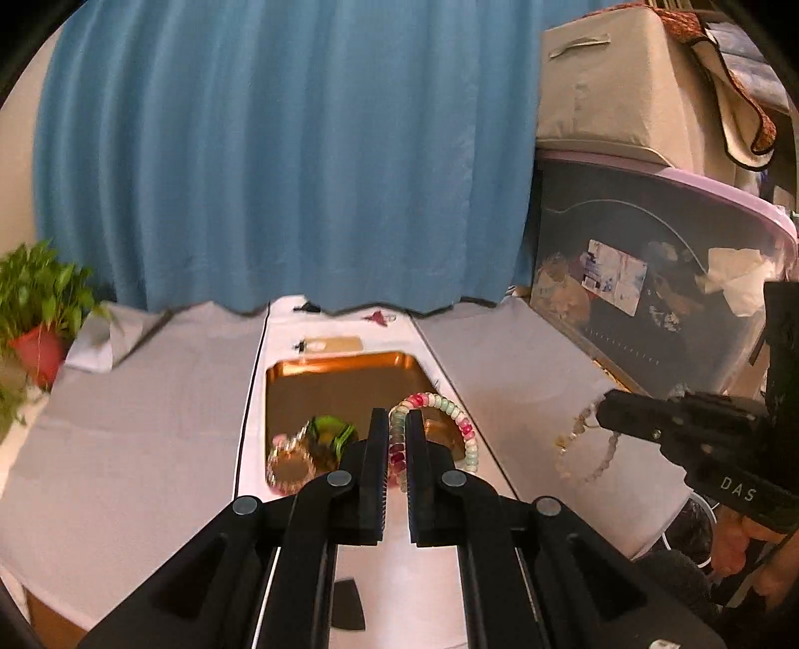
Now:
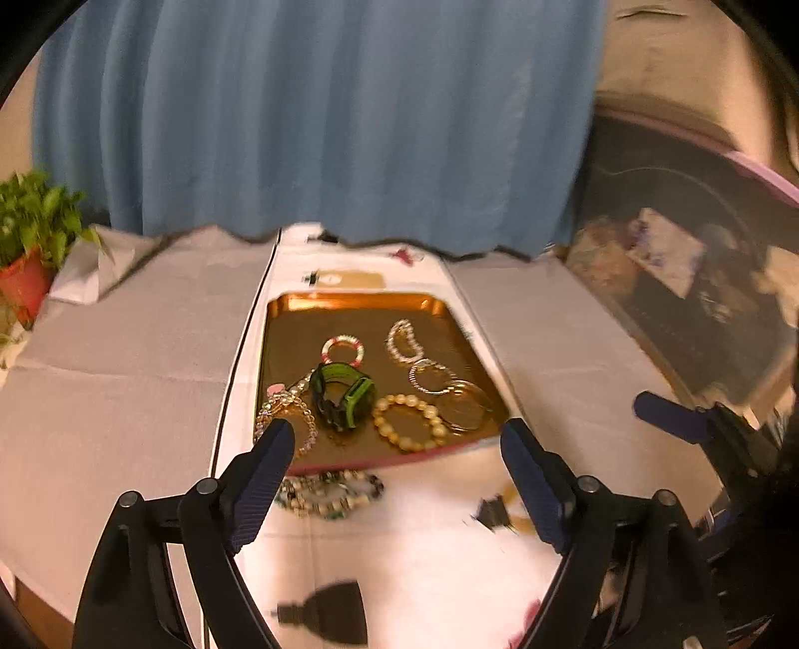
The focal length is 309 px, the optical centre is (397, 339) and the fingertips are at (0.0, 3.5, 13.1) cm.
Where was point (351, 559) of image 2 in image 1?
[359, 561]
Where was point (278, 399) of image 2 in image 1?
[282, 447]
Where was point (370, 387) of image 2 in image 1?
[352, 432]
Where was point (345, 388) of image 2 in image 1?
[334, 434]
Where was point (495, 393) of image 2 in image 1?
[458, 427]
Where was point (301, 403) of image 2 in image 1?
[301, 449]
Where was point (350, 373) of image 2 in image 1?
[337, 422]
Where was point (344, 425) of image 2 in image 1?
[336, 463]
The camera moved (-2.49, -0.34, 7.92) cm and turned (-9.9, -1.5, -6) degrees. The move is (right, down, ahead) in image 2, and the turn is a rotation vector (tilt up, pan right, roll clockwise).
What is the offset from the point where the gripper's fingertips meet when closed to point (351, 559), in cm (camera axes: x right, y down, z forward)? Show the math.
Same point in image 1: (359, 561)
Lens distortion: too large to triangulate
Depth by eye ≈ 19.0 cm
Right of the camera ≈ -3.5 cm
Down from the camera ≈ 16.9 cm
Offset = (right, down, depth) − fingertips = (-3.5, 16.9, 19.0) − (0.0, 3.5, 13.1) = (-3.5, 13.4, 5.9) cm
Between the fingers? no
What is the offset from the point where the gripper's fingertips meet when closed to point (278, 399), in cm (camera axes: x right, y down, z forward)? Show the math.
Same point in image 1: (282, 447)
Lens distortion: too large to triangulate
Depth by eye ≈ 28.6 cm
Right of the camera ≈ -11.8 cm
Down from the camera ≈ 6.0 cm
Offset = (right, down, depth) − fingertips = (-11.8, 6.0, 28.6) − (0.0, 3.5, 13.1) = (-11.8, 2.5, 15.5) cm
Between the fingers? no
